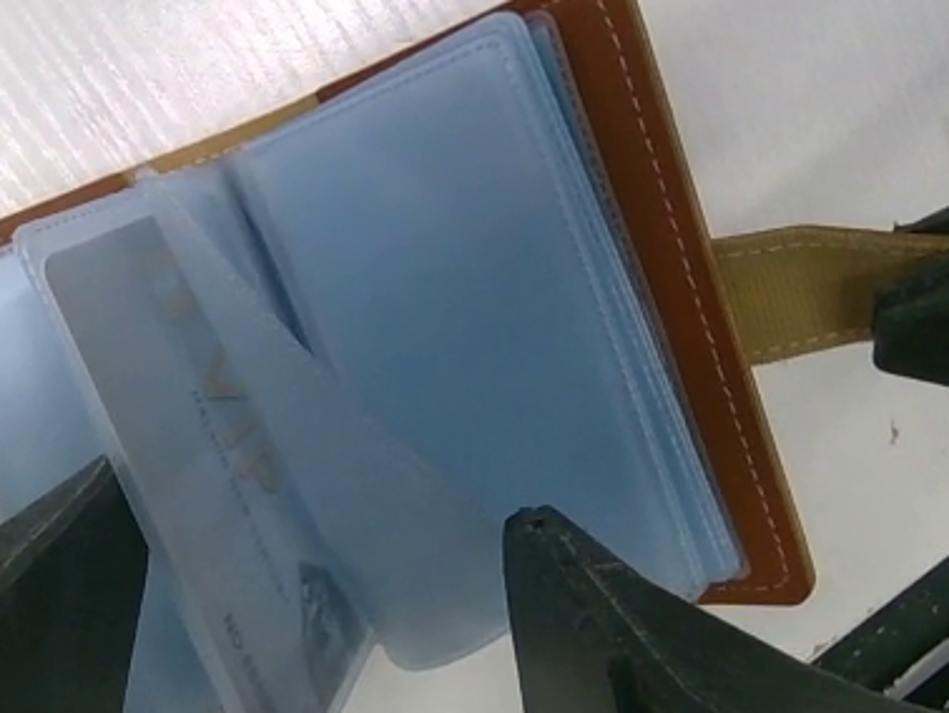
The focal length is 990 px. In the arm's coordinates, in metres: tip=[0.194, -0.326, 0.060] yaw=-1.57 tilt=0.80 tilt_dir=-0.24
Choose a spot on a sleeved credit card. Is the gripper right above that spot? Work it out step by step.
Sleeved credit card: pixel (229, 480)
Going straight down, the gripper lands at: (307, 511)
Gap right in the image ≈ -0.013 m
Gap up in the image ≈ 0.007 m
Image right, in the arm's axes = (cos(yaw), sin(yaw)) = (cos(-1.57), sin(-1.57)) = (0.001, -1.000)
Image up, in the arm's axes = (-sin(yaw), cos(yaw)) = (1.000, 0.001)
Move = gap right · image right + gap up · image up = -0.013 · (0.001, -1.000) + 0.007 · (1.000, 0.001) = (0.007, 0.013) m
Target = tip + move = (0.194, -0.326) + (0.007, 0.013) = (0.201, -0.313) m
Length of the move = √(0.007² + 0.013²) = 0.015 m
Lined up (within 0.02 m)? 0.015 < 0.02, so yes
